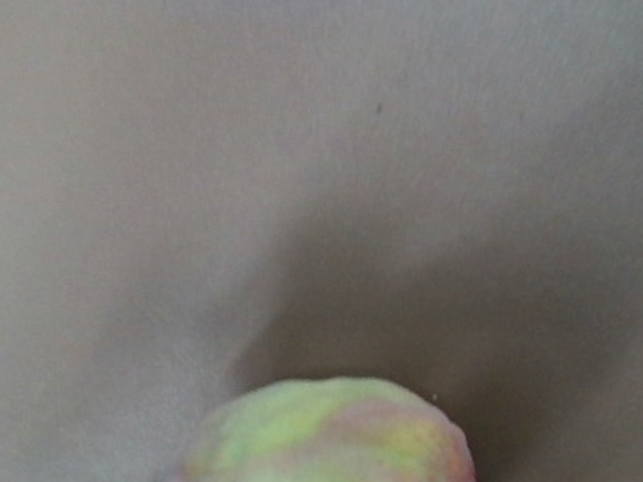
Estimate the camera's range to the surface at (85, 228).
17.1 cm.
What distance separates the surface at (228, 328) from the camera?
16.7 cm.
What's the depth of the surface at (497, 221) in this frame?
14.7 cm.
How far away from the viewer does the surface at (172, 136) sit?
16.2 cm.
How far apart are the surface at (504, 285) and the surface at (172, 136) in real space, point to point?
8.6 cm.
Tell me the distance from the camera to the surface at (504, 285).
15.0 cm.
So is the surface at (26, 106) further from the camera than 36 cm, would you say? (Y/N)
N.
